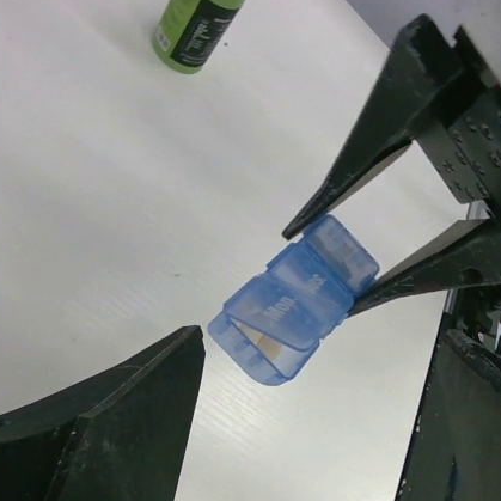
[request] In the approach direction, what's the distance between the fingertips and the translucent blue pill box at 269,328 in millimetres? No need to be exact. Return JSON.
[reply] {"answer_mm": 21}
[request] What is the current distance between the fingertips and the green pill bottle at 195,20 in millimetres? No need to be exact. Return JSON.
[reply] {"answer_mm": 342}
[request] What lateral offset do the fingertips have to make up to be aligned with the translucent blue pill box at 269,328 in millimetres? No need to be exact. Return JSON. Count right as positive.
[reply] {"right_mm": -19}
